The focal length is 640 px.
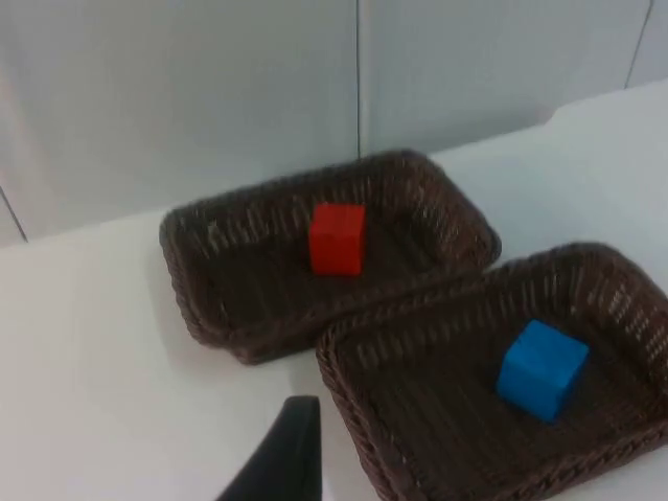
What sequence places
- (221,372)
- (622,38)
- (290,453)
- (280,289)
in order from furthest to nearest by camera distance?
(622,38)
(280,289)
(221,372)
(290,453)

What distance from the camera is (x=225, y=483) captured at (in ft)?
1.620

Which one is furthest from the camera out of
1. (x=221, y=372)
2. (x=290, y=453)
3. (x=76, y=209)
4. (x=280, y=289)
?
(x=76, y=209)

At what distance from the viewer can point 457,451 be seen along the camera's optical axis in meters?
0.492

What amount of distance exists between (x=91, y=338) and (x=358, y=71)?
15.42 inches

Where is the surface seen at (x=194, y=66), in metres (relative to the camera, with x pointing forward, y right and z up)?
(0.637, -0.136, 0.180)

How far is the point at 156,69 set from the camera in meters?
0.625

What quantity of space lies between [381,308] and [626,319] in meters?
0.216

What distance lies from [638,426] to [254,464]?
0.475 meters

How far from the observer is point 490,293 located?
1.837ft

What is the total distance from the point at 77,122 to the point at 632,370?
556 mm

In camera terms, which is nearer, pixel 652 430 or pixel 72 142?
pixel 652 430

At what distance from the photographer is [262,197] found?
2.110 feet

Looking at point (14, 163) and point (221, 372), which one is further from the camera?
point (14, 163)

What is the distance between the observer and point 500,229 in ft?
2.282

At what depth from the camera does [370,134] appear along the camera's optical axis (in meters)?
0.776

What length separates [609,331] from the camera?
571mm

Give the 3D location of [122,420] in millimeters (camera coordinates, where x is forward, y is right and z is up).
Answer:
(537, -176, -142)

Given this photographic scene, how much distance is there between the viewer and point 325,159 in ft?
2.541

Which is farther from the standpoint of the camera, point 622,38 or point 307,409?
point 622,38

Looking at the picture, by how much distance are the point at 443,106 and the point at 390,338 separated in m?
0.364

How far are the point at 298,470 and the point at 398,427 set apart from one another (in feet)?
1.356

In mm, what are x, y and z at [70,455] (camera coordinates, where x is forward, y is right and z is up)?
(516, -211, -164)
